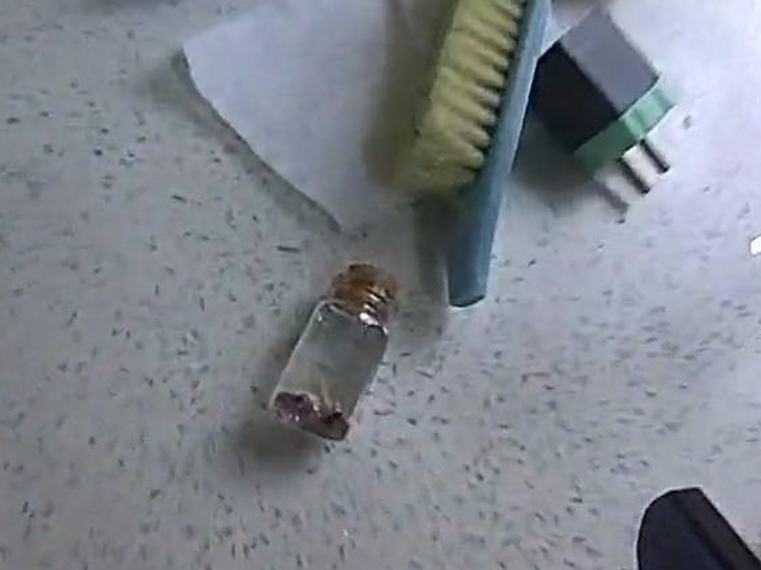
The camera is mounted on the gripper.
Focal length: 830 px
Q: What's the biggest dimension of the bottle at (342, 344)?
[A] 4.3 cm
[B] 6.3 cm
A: A
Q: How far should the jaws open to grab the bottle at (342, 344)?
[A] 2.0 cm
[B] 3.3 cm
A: A
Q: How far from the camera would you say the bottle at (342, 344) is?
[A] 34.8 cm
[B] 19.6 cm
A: B
